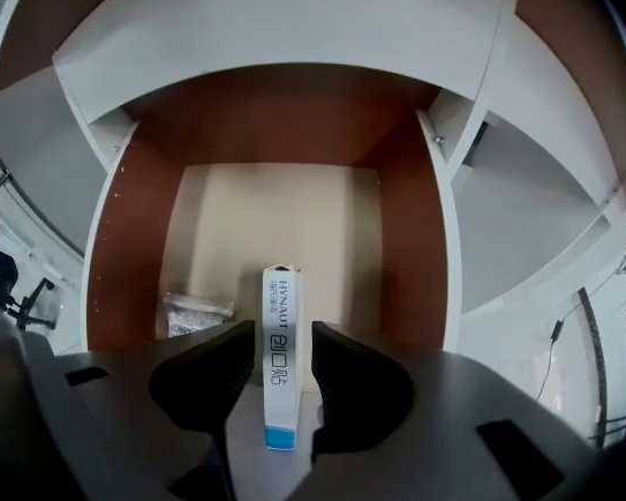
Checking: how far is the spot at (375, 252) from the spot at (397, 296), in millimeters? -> Around 60 mm.
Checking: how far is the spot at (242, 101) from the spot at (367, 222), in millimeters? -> Around 184 mm.
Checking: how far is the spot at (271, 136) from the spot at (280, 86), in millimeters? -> Around 63 mm.
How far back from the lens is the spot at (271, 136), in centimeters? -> Around 15.9 cm.
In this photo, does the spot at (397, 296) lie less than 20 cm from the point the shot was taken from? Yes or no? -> Yes.
